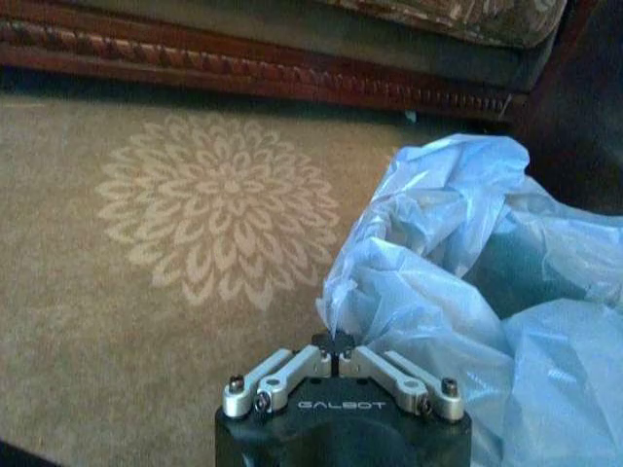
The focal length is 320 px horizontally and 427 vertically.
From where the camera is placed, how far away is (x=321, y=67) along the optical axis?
0.74 metres

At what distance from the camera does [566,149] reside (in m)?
0.52

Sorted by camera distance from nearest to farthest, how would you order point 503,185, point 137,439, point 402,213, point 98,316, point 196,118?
point 402,213, point 503,185, point 137,439, point 98,316, point 196,118

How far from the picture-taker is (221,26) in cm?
61.8

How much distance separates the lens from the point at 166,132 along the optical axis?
665 mm

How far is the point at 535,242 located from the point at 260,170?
53.2cm

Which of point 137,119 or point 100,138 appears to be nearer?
point 100,138

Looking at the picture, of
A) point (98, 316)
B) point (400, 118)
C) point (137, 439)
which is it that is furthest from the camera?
point (400, 118)

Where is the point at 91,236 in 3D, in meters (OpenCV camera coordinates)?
(-0.334, 0.001, 0.465)

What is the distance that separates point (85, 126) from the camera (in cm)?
60.1

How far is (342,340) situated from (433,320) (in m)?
0.05

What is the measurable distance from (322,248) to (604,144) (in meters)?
0.46

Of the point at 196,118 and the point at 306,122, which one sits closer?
the point at 196,118

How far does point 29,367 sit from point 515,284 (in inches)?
19.35

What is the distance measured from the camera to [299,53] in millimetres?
705

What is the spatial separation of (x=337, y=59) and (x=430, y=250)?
0.62 metres

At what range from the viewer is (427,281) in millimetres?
180

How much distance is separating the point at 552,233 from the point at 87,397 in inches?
18.48

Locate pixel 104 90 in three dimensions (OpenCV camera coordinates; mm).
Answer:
(-458, -235, 678)

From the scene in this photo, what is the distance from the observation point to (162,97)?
2.390 ft

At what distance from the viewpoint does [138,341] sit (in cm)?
39.6

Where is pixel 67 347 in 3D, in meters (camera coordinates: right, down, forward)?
(-0.291, 0.098, 0.366)

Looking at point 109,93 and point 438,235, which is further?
point 109,93
